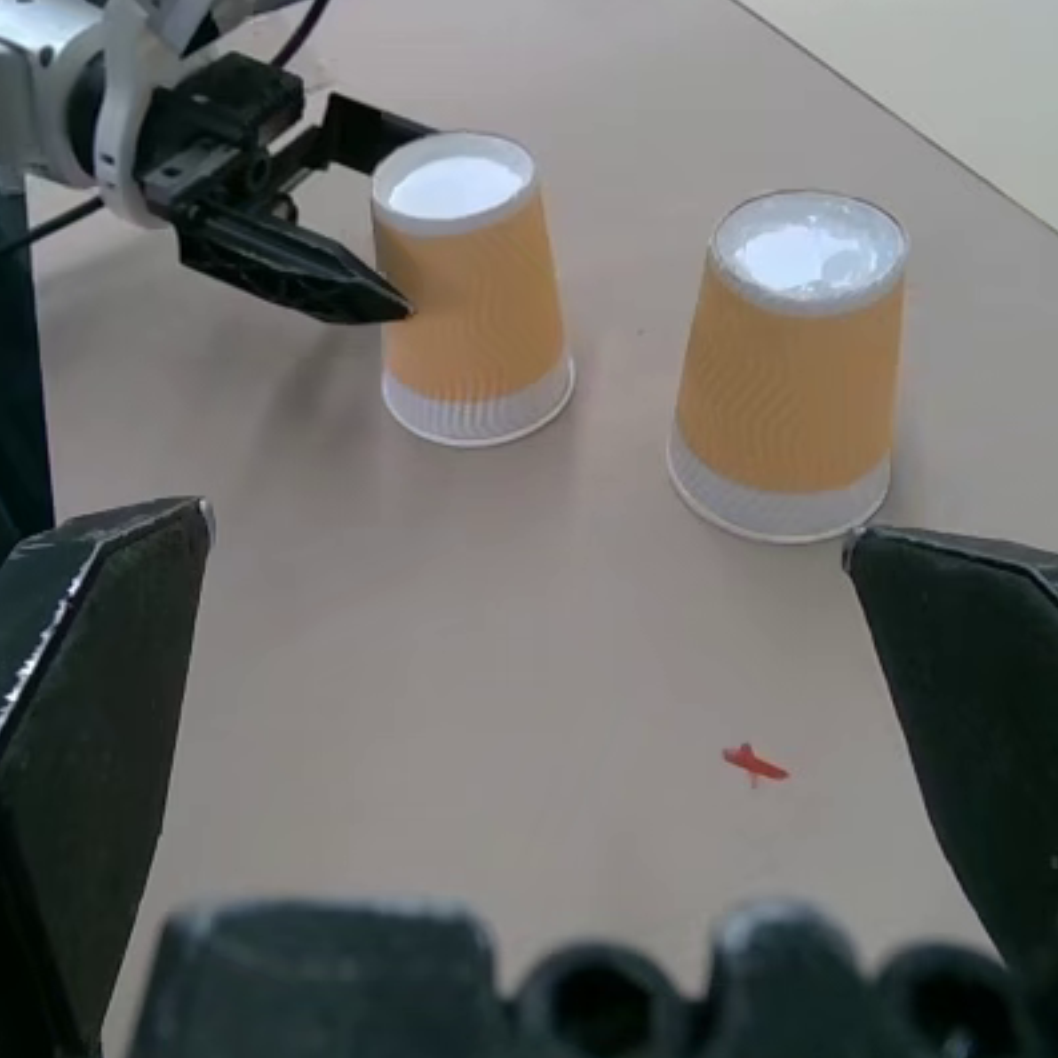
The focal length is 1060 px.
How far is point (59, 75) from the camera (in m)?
0.351
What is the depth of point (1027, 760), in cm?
7.6
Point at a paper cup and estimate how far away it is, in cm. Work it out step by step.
Pixel: (475, 366)
Edge pixels: (463, 135), (483, 446)
Apparent size = √((483 − 463)² + (446 − 135)²) = 312 px
Real size ≈ 10.4 cm
Distance = focal length × real size ÷ apparent size = 1060 × 10.4 ÷ 312 = 35.3 cm
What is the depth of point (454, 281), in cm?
33.0
